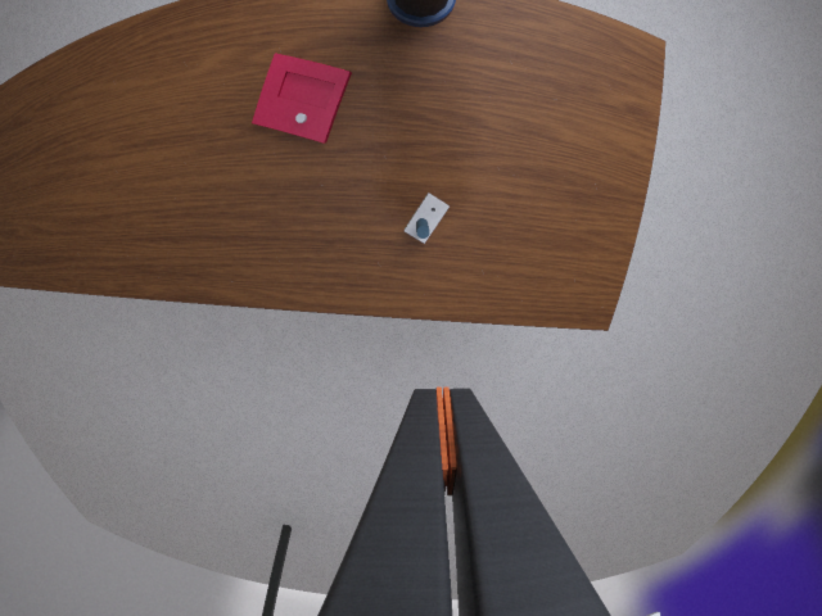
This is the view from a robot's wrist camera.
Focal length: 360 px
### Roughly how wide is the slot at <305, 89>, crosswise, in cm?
Approximately 4 cm.

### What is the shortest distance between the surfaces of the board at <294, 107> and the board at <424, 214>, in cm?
Approximately 16 cm.

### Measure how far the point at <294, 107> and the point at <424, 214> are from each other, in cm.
Approximately 23 cm.

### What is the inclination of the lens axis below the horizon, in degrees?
Approximately 63°.

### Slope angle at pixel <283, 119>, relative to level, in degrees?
Approximately 0°.

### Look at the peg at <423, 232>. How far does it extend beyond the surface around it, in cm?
Approximately 4 cm.

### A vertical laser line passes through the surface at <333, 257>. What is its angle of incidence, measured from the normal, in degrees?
Approximately 0°.

